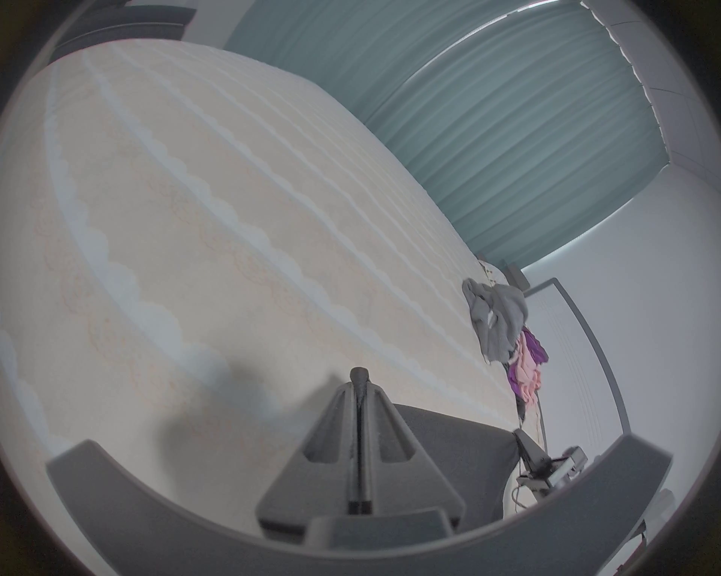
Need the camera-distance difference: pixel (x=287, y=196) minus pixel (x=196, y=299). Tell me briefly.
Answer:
The front-to-back separation from pixel (x=196, y=299) back to pixel (x=287, y=196) is 3.2in.
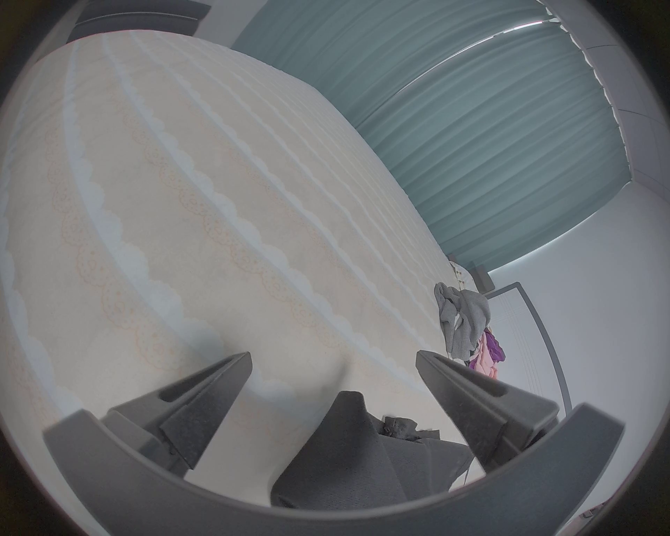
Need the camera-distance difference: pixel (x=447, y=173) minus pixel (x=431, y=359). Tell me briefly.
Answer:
The front-to-back separation from pixel (x=431, y=359) back to pixel (x=447, y=173) is 41.7in.
